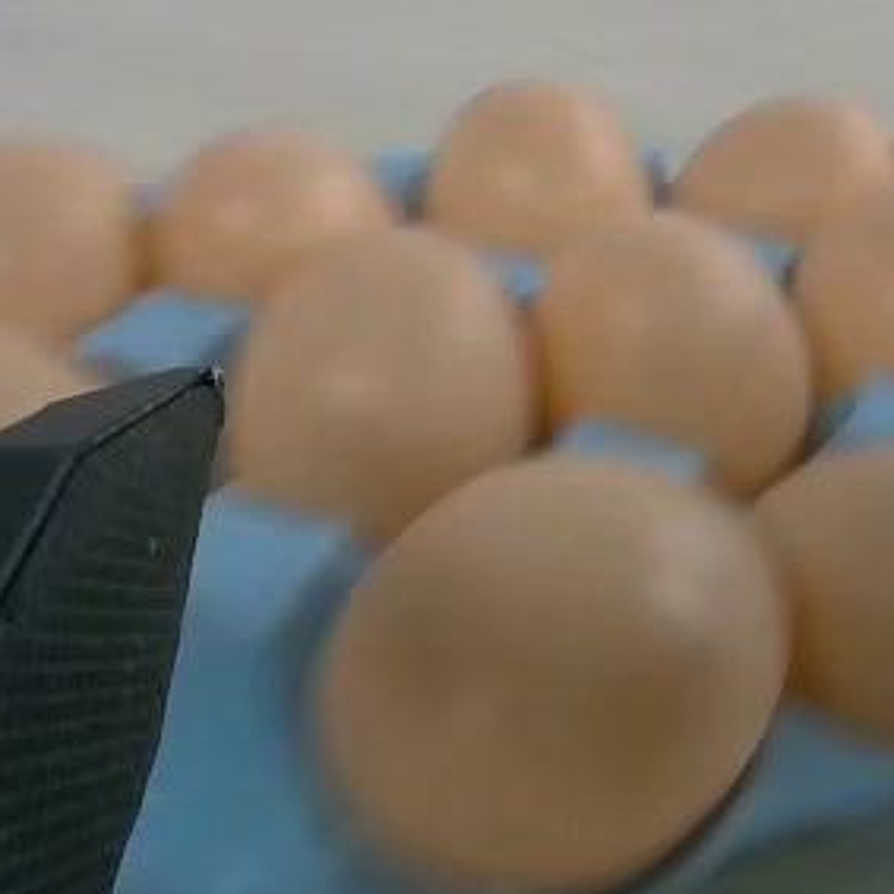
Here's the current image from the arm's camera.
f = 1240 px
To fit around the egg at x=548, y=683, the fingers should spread 1.6 inches.
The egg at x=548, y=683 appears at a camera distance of 4.2 inches.
